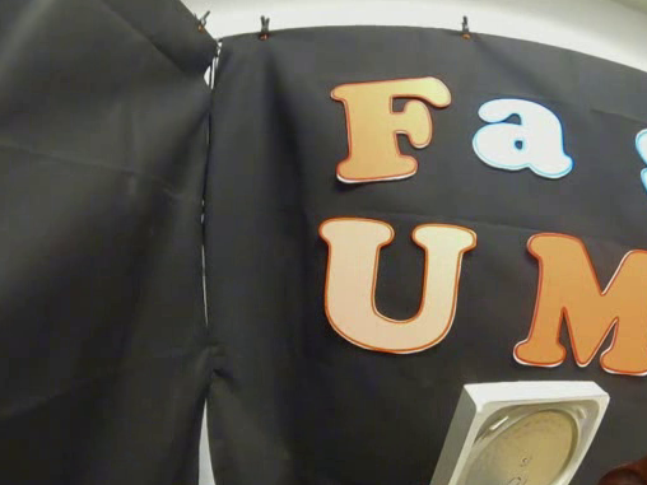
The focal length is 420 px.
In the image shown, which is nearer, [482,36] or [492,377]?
[492,377]

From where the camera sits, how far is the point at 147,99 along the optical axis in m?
0.73

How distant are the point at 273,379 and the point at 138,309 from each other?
401 millimetres

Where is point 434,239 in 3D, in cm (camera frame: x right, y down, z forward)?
(23.2, -1.2, 83.3)

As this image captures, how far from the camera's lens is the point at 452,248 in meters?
0.82

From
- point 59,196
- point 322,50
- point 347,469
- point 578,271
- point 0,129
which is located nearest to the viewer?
point 0,129

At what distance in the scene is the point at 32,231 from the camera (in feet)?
1.45

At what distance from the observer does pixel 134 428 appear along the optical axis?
0.59m

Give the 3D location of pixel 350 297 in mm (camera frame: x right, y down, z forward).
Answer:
(59, 133, 868)

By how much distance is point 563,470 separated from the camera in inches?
15.54

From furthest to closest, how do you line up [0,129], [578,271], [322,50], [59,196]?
1. [322,50]
2. [578,271]
3. [59,196]
4. [0,129]

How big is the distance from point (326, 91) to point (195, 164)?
37.7 centimetres

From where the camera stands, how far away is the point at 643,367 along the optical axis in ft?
2.07

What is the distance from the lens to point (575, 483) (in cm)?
61.4

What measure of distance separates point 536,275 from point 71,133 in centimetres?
88.6

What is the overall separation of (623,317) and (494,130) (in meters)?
0.53

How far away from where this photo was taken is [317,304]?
90.4 centimetres

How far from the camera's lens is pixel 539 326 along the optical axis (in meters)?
0.73

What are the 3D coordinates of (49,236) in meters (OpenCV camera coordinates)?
(-0.373, -0.031, 0.472)

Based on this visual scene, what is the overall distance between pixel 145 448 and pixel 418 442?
1.891 ft

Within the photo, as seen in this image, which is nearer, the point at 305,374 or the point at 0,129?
the point at 0,129

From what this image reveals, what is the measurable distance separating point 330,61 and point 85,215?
74.8 centimetres

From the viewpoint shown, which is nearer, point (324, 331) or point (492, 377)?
point (492, 377)
